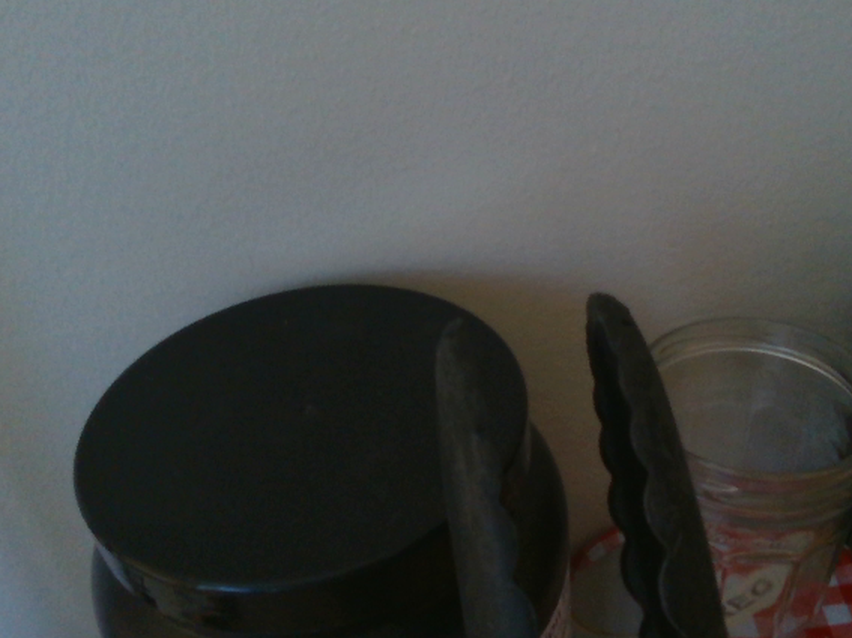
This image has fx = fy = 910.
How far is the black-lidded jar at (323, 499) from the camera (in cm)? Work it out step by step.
True span ≈ 12.4 cm
Endpoints: (78, 499), (564, 499)
Span in the image = 564 − 78 = 486 px
Depth = focal length × true span / span in the image = 910 × 12.4 / 486 = 23.2 cm
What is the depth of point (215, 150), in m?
0.249
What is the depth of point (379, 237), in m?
0.274
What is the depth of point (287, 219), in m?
0.265
